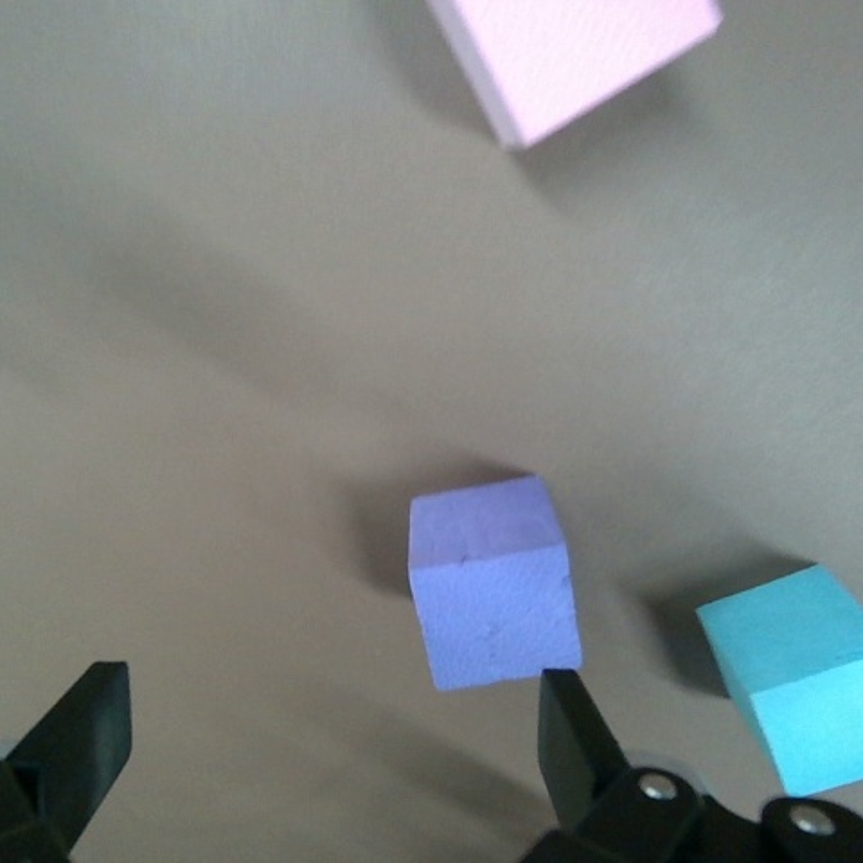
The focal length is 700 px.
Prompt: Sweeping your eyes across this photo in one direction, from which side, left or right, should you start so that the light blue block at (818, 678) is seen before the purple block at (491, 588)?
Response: Right

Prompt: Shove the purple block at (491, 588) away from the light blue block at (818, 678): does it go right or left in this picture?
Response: Left

